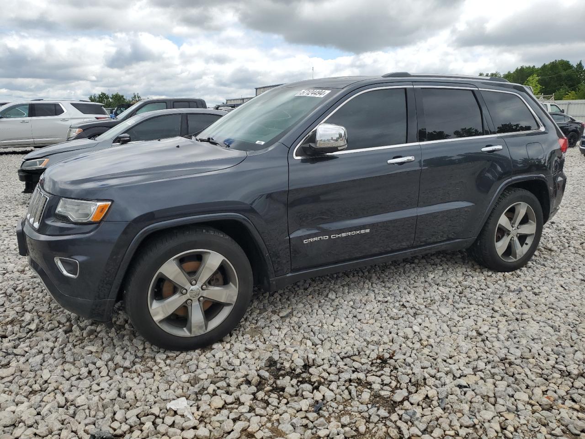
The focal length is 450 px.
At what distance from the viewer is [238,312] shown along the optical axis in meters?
3.24

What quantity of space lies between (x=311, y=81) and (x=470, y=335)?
2564 millimetres

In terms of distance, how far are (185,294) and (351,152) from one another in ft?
5.29

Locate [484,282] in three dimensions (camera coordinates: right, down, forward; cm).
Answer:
(184, 60, 434)

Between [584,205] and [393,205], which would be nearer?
[393,205]

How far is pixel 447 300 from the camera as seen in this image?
398 cm

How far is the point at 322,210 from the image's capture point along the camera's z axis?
11.0 feet

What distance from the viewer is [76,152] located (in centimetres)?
734

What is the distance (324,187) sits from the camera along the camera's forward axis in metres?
3.33

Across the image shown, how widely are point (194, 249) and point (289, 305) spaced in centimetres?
124

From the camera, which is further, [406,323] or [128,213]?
[406,323]

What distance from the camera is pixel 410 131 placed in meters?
3.78

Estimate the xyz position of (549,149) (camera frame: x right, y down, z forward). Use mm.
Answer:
(2548, -691, 4480)

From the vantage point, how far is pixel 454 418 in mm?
2564

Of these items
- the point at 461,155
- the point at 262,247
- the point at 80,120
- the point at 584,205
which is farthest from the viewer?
the point at 80,120

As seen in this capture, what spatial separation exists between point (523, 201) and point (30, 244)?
13.9 ft

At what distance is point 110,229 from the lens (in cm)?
275

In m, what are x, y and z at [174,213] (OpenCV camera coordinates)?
(-0.74, -0.04, 2.86)

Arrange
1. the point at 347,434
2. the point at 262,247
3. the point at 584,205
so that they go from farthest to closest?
the point at 584,205 > the point at 262,247 > the point at 347,434

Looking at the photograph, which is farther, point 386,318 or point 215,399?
point 386,318

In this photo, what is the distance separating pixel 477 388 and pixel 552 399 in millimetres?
426

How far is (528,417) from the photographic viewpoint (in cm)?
258

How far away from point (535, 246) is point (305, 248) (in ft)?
8.74
